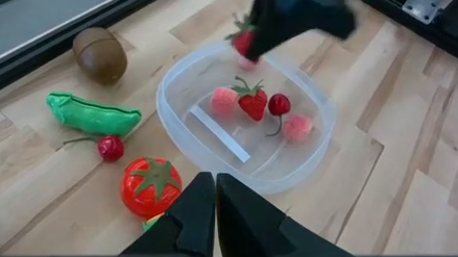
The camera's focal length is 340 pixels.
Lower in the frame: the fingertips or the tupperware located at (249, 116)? the fingertips
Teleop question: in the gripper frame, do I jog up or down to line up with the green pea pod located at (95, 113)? down
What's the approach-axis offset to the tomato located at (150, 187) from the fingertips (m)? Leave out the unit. 0.145
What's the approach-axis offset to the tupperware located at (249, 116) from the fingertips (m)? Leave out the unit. 0.265
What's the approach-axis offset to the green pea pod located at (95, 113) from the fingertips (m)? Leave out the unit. 0.214
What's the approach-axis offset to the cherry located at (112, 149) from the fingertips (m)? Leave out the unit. 0.196
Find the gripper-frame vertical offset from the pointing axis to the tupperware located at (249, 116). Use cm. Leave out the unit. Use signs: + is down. 6.1
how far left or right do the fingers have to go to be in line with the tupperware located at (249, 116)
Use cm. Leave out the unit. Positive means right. 6.2
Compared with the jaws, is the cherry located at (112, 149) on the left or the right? left
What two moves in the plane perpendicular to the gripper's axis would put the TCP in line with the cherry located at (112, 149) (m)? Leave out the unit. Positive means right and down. (-0.079, 0.072)
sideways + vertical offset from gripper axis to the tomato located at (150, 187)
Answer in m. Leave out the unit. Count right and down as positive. (-0.038, 0.084)
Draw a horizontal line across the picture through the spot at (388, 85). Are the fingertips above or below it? below
